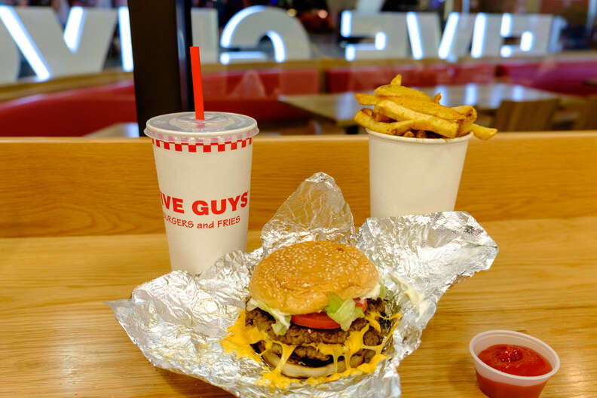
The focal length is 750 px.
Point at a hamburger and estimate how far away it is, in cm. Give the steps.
Position in the image: (315, 312)
Edges: (229, 330), (383, 303)
Size in pixels = sqrt((383 - 229)**2 + (330 - 303)**2) = 156 px
Real size ~ 12.3 cm
Depth = focal length * real size / size in pixels = 750 * 12.3 / 156 = 59.1 cm
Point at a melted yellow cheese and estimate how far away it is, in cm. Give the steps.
Position in the image: (336, 351)
Edges: (225, 351), (384, 345)
Size in pixels = sqrt((384 - 225)**2 + (351 - 345)**2) = 159 px
Real size ~ 12.4 cm
Depth = focal length * real size / size in pixels = 750 * 12.4 / 159 = 58.5 cm
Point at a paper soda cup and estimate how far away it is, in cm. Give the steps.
Position in the image: (203, 184)
Edges: (203, 270), (205, 113)
Size in pixels = sqrt((205 - 203)**2 + (270 - 113)**2) = 157 px
Real size ~ 13.3 cm
Depth = focal length * real size / size in pixels = 750 * 13.3 / 157 = 63.5 cm
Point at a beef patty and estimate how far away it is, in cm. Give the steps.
Position in the image: (314, 335)
Edges: (246, 324), (379, 333)
Size in pixels = sqrt((379 - 246)**2 + (333 - 324)**2) = 133 px
Real size ~ 10.3 cm
Depth = focal length * real size / size in pixels = 750 * 10.3 / 133 = 58.1 cm
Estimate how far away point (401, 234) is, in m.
0.700
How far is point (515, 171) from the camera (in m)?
0.862
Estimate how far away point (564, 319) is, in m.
0.652
